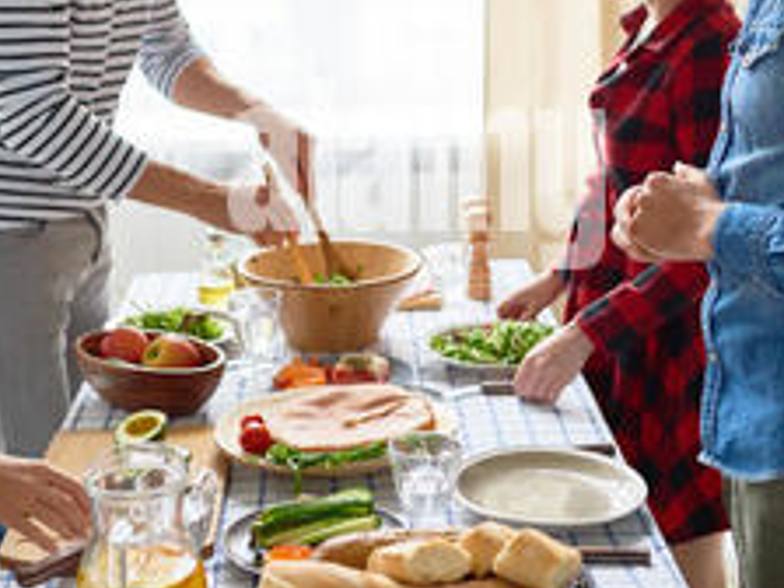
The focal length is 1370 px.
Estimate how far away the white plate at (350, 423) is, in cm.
164.7
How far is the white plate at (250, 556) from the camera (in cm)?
138.8
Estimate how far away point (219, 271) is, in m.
2.373
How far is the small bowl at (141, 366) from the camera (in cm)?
174.0
